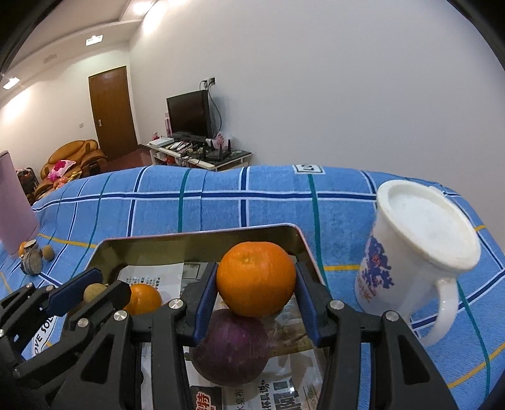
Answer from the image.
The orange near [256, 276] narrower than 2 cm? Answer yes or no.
no

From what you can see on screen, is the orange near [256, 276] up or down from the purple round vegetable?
up

